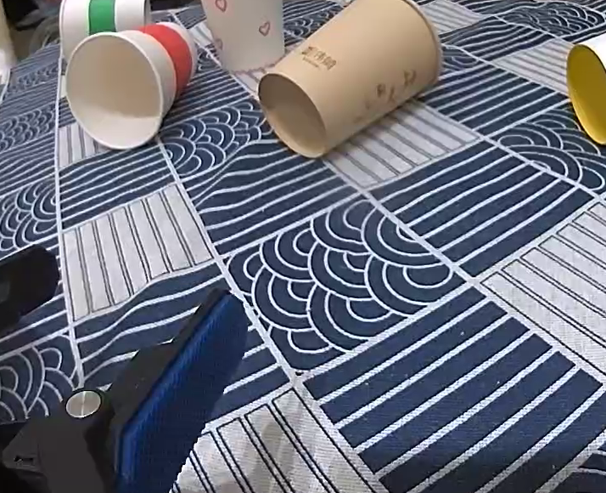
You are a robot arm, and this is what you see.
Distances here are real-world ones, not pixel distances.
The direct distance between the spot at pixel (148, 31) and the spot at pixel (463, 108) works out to 8.3 inches.
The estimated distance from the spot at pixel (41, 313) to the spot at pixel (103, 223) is 2.5 inches.
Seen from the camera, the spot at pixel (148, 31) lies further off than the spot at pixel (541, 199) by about 4.4 inches.
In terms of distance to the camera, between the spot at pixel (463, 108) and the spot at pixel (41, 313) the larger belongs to the spot at pixel (463, 108).
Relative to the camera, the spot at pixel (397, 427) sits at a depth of 5.8 inches.
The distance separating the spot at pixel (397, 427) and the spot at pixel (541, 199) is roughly 4.8 inches.
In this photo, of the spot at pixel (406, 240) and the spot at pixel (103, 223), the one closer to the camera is the spot at pixel (406, 240).
